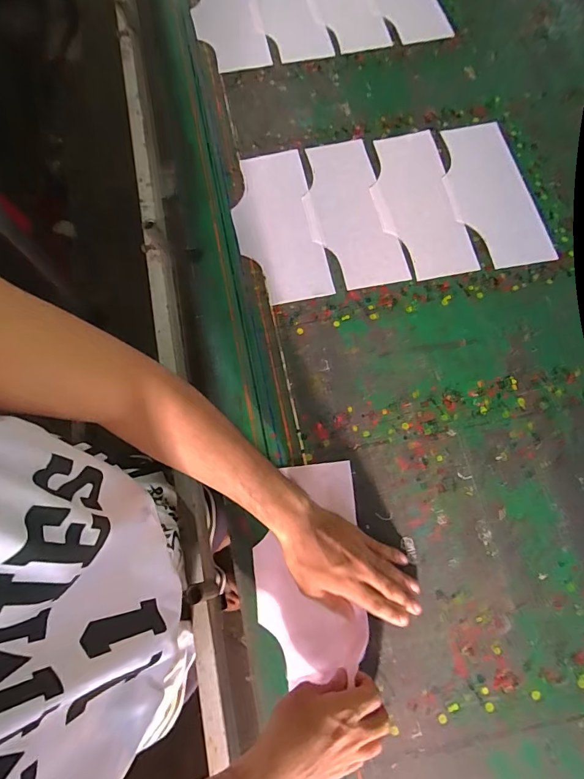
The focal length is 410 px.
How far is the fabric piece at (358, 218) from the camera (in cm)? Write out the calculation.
Edges: (323, 145), (374, 286)
Physical size ≈ 25.3 cm
Apparent size = sqrt((374 - 323)^2 + (286 - 145)^2) = 150 px
Depth = focal length * physical size / apparent size = 410 * 25.3 / 150 = 69.2 cm
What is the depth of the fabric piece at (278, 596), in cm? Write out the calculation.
Edges: (296, 467), (320, 684)
Physical size ≈ 27.9 cm
Apparent size = sqrt((320 - 296)^2 + (684 - 467)^2) = 218 px
Depth = focal length * physical size / apparent size = 410 * 27.9 / 218 = 52.5 cm
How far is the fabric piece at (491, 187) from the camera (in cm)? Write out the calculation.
Edges: (459, 128), (521, 266)
Physical size ≈ 25.8 cm
Apparent size = sqrt((521 - 459)^2 + (266 - 128)^2) = 151 px
Depth = focal length * physical size / apparent size = 410 * 25.8 / 151 = 70.1 cm
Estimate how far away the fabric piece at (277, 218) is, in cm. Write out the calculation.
Edges: (257, 156), (295, 302)
Physical size ≈ 24.9 cm
Apparent size = sqrt((295 - 257)^2 + (302 - 156)^2) = 151 px
Depth = focal length * physical size / apparent size = 410 * 24.9 / 151 = 67.6 cm
